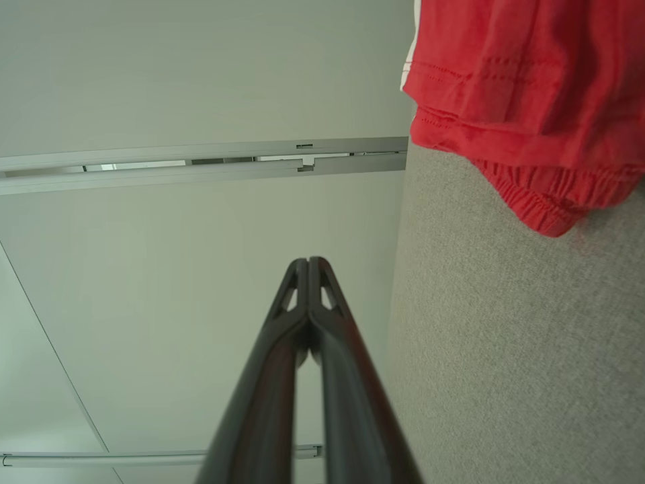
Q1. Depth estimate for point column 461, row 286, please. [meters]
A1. 0.290 meters.

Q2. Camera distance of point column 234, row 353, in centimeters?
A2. 85.1 centimeters.

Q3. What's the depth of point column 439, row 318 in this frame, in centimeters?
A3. 33.7 centimeters.

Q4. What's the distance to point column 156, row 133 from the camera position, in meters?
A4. 0.589 meters.

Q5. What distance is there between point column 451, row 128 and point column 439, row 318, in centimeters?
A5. 21.6 centimeters.

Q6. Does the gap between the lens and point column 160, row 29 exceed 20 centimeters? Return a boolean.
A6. True

